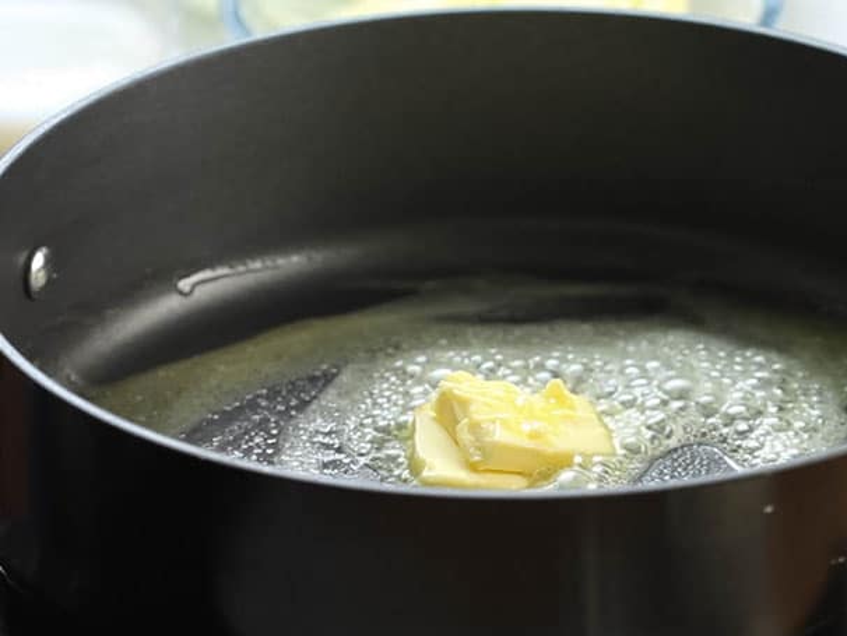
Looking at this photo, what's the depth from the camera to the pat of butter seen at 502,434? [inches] 28 in
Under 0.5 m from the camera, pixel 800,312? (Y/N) N
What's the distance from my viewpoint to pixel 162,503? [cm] 60 cm
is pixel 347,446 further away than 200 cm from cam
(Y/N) N
